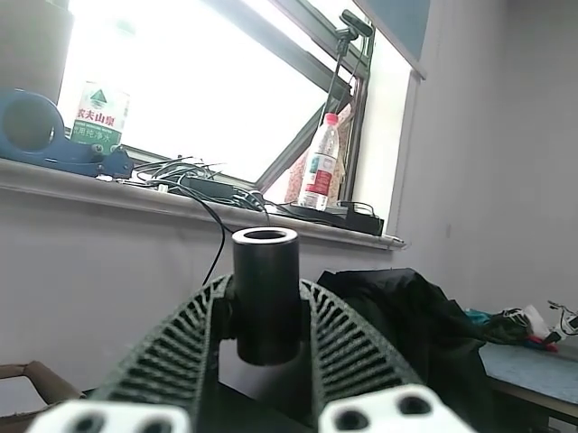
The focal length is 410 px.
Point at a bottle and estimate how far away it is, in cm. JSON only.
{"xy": [323, 149], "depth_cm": 97.6}
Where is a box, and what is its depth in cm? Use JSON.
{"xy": [32, 387], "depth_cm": 44.5}
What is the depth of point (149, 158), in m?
0.785
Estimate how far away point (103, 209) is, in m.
0.546
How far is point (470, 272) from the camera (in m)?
1.896
